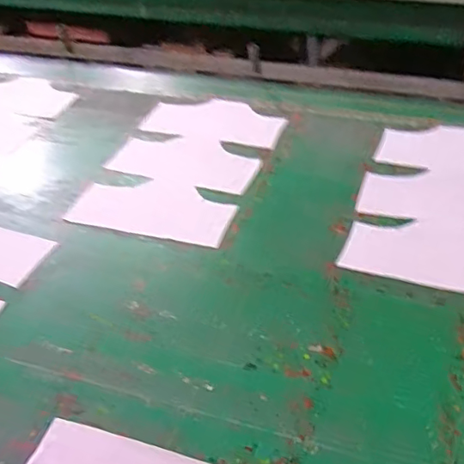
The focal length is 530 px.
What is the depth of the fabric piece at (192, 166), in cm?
109.1
